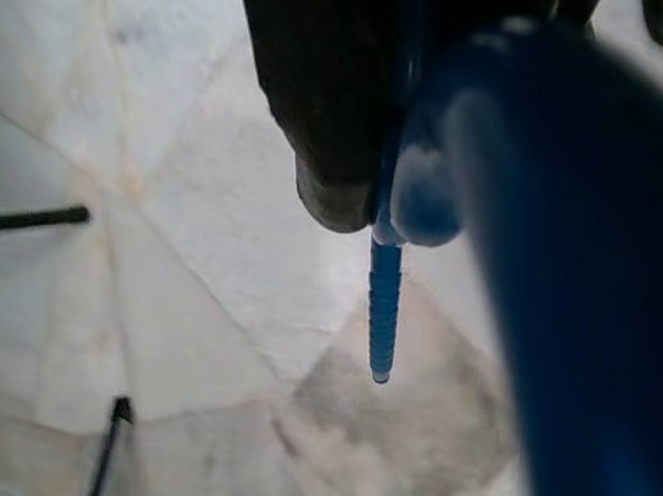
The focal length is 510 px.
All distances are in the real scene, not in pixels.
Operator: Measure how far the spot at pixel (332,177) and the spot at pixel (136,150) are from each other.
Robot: Approx. 661 millimetres
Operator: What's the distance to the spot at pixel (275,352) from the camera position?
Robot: Approx. 704 millimetres
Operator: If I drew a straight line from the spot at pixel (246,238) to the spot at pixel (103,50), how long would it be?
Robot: Approx. 295 millimetres
